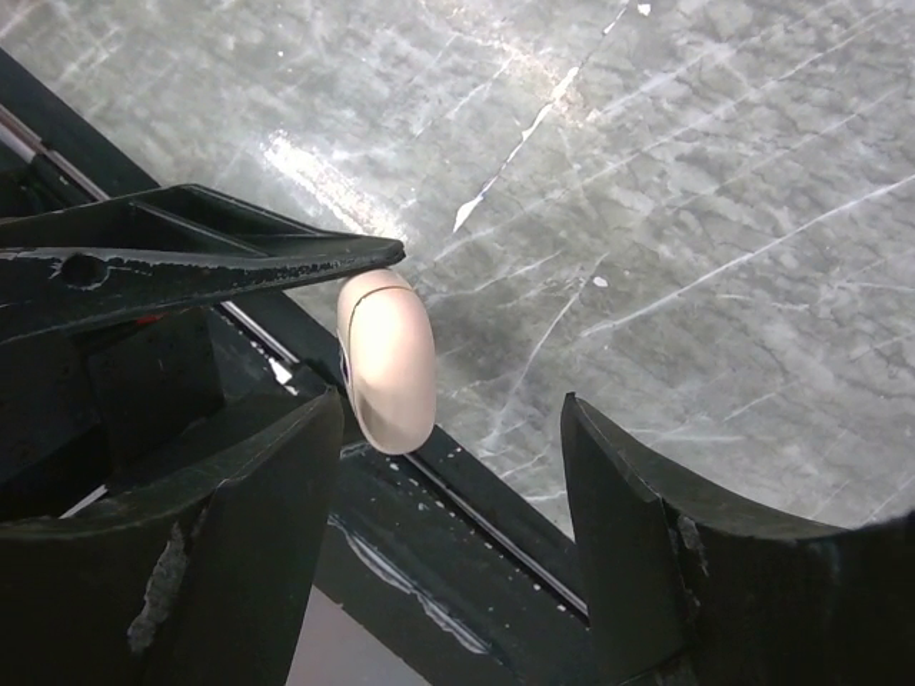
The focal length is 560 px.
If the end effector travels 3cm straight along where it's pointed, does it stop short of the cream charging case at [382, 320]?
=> no
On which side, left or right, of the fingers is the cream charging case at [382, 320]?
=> left
